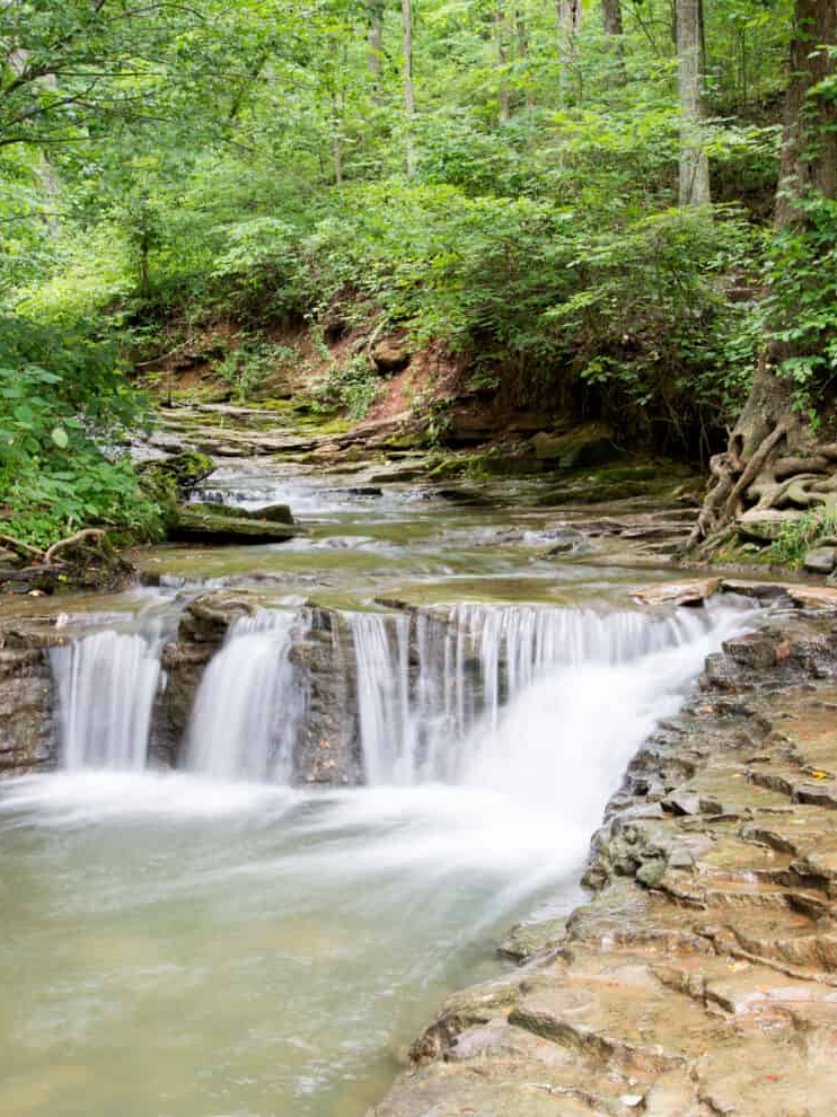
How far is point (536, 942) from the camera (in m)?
4.648
